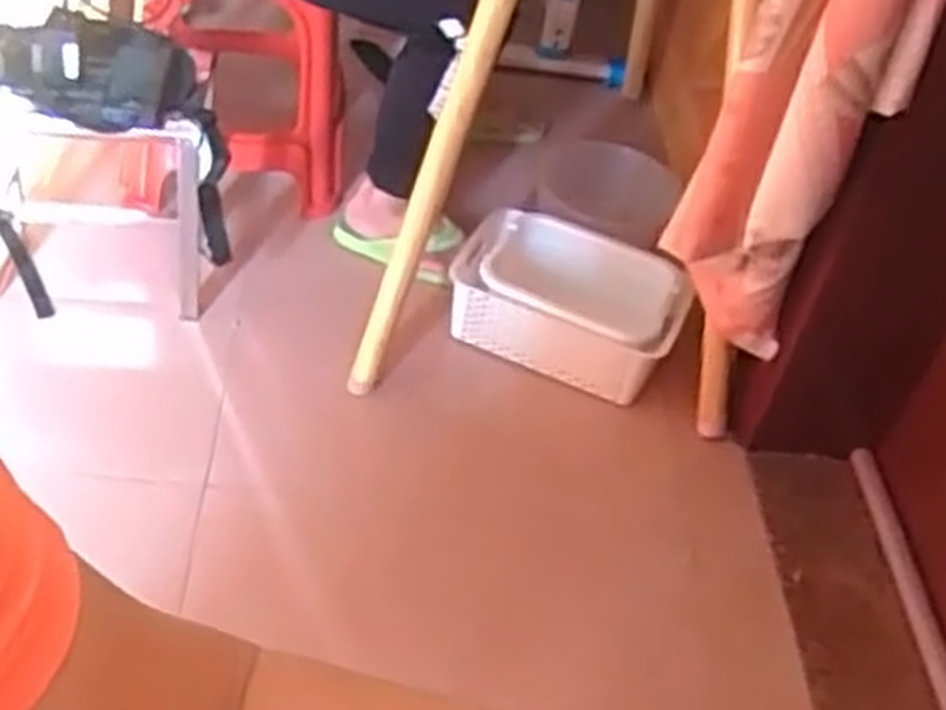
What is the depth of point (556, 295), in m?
1.569
